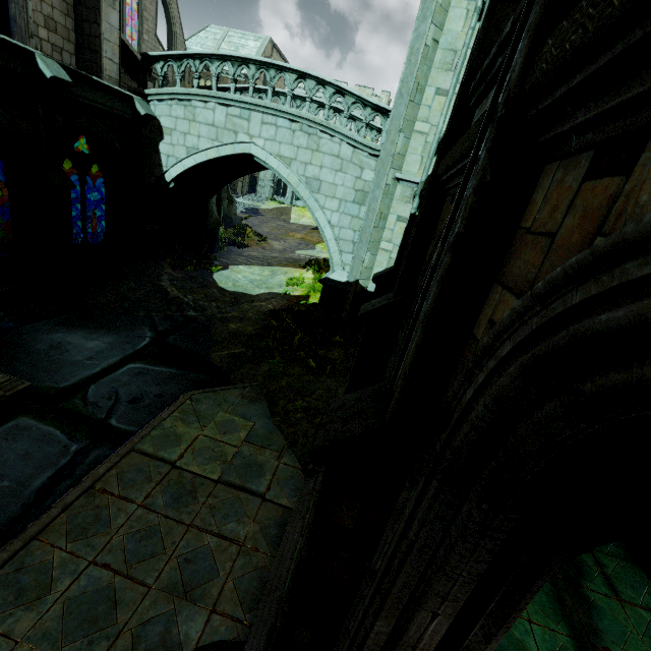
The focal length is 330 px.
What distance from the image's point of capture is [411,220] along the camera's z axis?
25.0ft

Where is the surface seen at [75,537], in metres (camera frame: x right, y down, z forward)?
(-3.19, 2.71, 4.15)

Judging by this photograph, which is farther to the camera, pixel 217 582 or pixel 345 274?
pixel 345 274

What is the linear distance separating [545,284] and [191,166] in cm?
1346

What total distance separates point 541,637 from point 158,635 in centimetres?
464

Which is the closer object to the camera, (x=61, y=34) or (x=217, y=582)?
(x=217, y=582)

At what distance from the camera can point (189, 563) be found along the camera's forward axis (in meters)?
4.20

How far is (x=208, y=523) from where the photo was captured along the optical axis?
4.68m

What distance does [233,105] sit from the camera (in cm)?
1101

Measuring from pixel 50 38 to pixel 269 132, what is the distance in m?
7.55

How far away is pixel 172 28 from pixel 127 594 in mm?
47757

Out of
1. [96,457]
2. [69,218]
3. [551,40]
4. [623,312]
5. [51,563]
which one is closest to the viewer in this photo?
[623,312]

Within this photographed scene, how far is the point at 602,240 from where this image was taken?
97 cm

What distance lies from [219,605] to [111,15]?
55.4ft

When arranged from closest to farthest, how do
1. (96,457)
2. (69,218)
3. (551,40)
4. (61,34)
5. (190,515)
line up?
1. (551,40)
2. (190,515)
3. (96,457)
4. (69,218)
5. (61,34)

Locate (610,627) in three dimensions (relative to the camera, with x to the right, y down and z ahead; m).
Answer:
(3.92, 4.15, 4.48)

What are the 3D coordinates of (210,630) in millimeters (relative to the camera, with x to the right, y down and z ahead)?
(-1285, 3391, 3623)

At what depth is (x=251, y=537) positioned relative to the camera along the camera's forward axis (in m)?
4.66

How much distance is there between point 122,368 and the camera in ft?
26.0

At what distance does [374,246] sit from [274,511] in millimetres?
8655

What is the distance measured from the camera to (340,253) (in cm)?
1184

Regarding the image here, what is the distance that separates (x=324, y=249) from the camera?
28.6 meters

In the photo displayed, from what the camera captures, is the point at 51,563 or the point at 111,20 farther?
the point at 111,20
